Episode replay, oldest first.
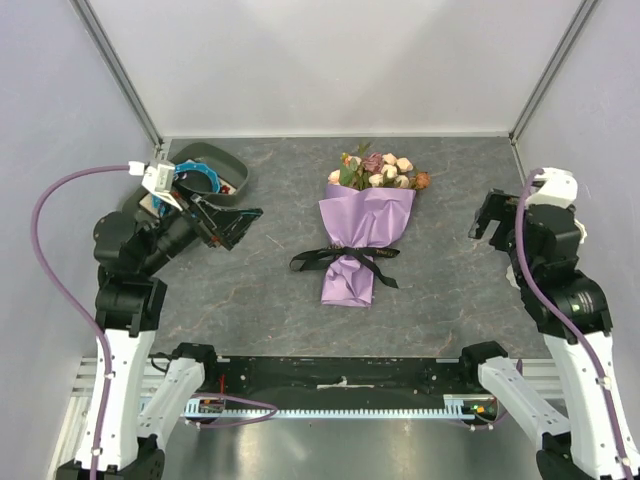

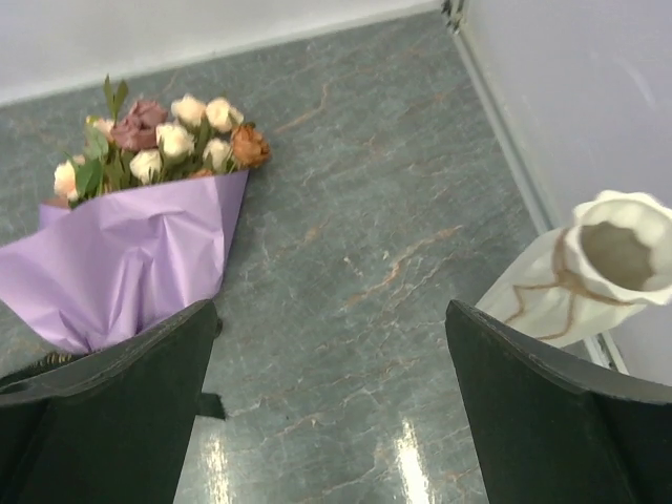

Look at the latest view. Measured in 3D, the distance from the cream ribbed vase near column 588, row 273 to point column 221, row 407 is 38 centimeters.
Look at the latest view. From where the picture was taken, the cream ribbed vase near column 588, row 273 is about 23 centimeters away.
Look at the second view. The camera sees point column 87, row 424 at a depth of 7 centimeters.
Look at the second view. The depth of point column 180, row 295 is 45 centimeters.
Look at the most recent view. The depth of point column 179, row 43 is 64 centimeters.
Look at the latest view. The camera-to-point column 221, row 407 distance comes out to 45 centimeters.
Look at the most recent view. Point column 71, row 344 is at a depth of 44 centimeters.
